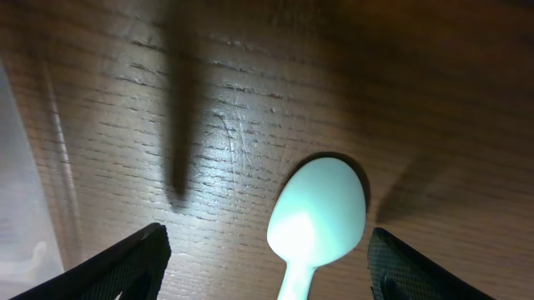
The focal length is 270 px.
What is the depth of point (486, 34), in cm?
6.3
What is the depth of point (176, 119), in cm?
8.0
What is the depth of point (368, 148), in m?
0.084
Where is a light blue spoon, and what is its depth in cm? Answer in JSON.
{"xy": [318, 217], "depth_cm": 8.8}
